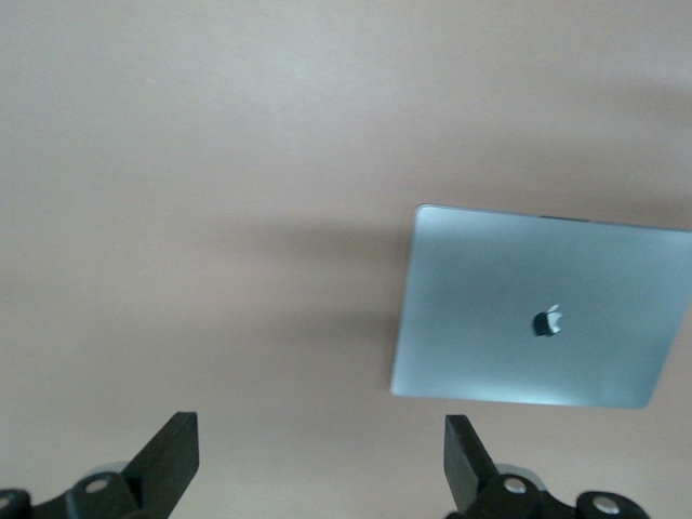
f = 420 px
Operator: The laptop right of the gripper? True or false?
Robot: True
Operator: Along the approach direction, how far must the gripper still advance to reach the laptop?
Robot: 27.5 cm in the pointing direction.
